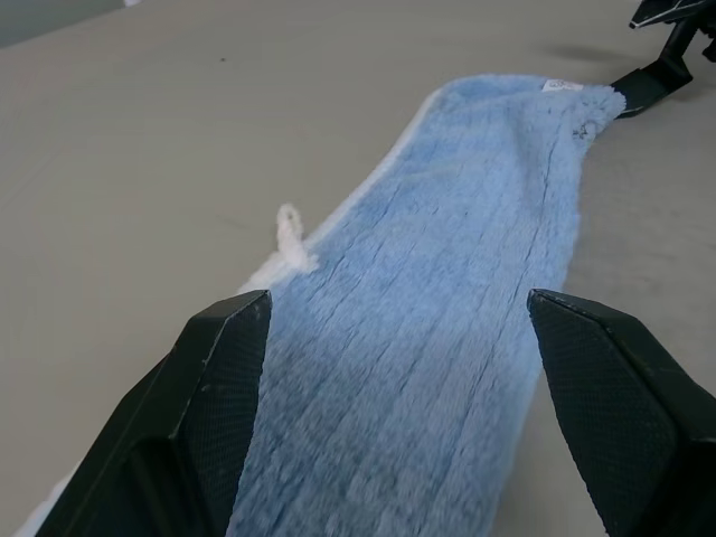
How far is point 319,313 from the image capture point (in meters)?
0.17

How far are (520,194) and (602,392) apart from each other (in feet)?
0.56

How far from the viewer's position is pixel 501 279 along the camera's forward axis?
188mm

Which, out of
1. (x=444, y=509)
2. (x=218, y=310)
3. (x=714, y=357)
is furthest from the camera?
(x=714, y=357)

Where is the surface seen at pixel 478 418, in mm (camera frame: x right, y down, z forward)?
(39, 48, 142)

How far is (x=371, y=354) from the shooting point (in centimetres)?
15.9

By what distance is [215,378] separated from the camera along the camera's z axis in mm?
69

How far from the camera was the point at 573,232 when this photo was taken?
0.697 ft

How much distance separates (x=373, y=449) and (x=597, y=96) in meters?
0.25

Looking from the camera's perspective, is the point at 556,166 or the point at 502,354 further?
the point at 556,166

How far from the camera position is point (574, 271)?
0.21 m

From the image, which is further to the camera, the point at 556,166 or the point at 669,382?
the point at 556,166

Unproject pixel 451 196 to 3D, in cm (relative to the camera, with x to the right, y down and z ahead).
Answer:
(4.9, -3.9, 23.2)

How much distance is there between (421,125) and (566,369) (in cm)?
23.7

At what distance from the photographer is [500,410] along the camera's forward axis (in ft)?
0.48

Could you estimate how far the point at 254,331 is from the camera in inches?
3.62

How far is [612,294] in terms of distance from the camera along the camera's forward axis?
197 millimetres

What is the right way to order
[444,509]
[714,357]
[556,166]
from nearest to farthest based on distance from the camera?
[444,509] → [714,357] → [556,166]

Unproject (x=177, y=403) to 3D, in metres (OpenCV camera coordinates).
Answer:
(-0.025, 0.019, 0.061)

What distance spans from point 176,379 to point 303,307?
0.11 meters

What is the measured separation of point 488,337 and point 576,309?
0.275 feet

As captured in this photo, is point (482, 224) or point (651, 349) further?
point (482, 224)
